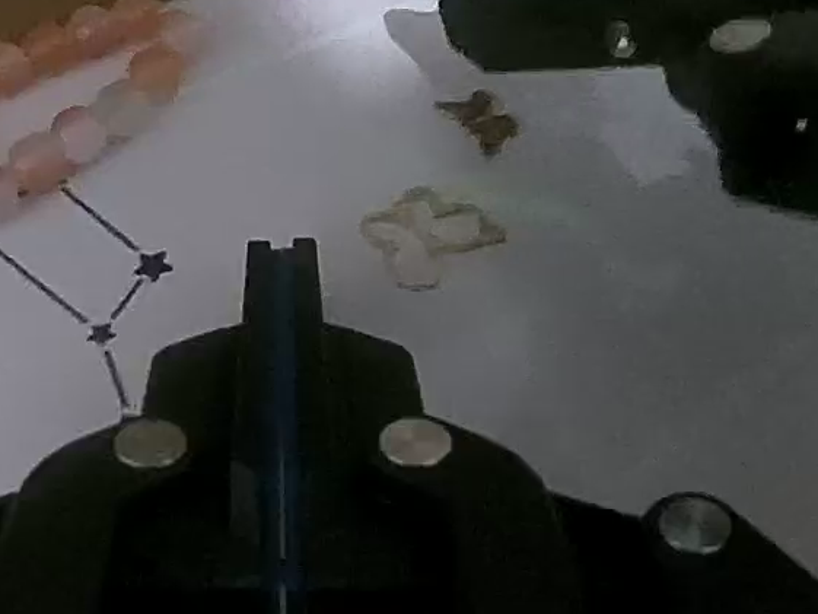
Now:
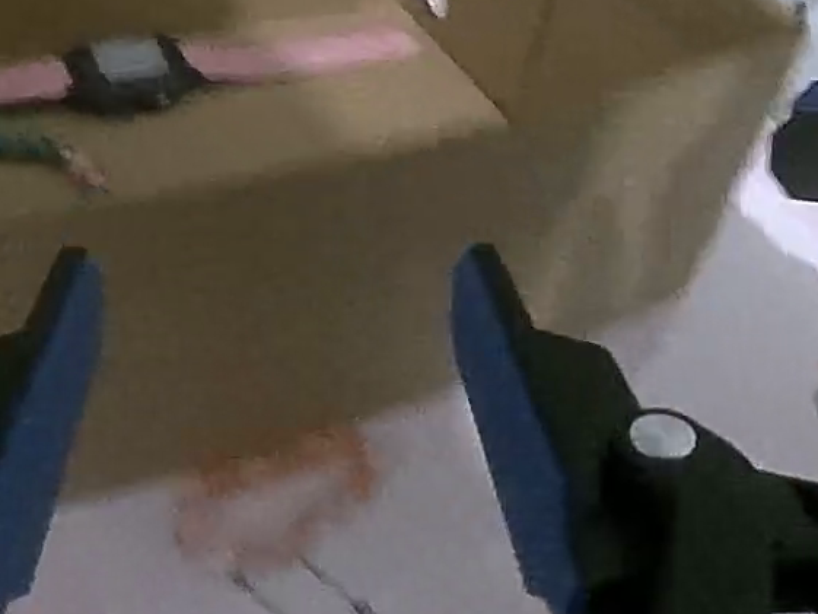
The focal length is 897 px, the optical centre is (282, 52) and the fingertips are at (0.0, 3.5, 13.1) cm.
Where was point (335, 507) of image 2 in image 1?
[112, 105]
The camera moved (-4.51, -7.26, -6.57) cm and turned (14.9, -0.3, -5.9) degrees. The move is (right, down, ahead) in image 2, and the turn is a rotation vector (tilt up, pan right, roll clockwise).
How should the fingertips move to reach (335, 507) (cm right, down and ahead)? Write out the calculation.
Match in image 1: (112, 105)
Lens distortion: significant, but it mostly cancels in the depth
With the camera's turn undone = (112, 105) rotated by (-14.9, 0.3, 5.9) degrees = (92, 329)
Disparity in x = 92 − 335 = -243 px
Pixels from centre = 92 − 282 = -190 px
Depth = (focal length × move right − pixels from centre × move ahead) / disparity = (897 × (-4.51) − (-190) × (-6.57)) / (-243) = (-4045.47 − 1248.3) / (-243) = -5293.77 / (-243) = 21.8 cm
Right of the camera ≈ 1.4 cm
Down from the camera ≈ 12.2 cm
From the fingertips = (right, down, depth) − fingertips = (1.4, 12.2, 21.8) − (0.0, 3.5, 13.1) = (1.4, 8.7, 8.7) cm
Between the fingers? no
